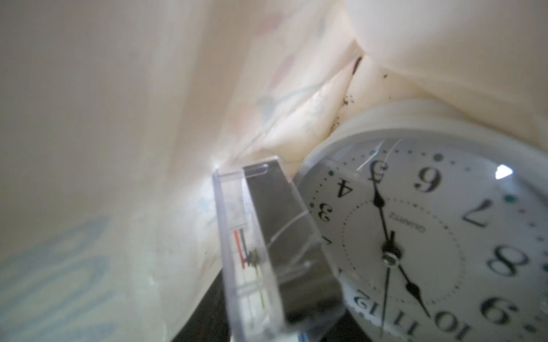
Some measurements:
Operator: Camera-to-spot at [417, 148] range (centimetres)? Leave out the unit.
Robot: 8.8
Operator: i need the depth for the spot at [476, 204]
Report lengths in centimetres. Leave out the unit.
Robot: 8.0
Operator: Is distance camera to the spot at [467, 164] smaller than 4 centimetres? Yes or no?
Robot: no
Operator: How far does the spot at [481, 195] lie from the point of view of this shot (centimetres)? Leave out the unit.
Robot: 7.9
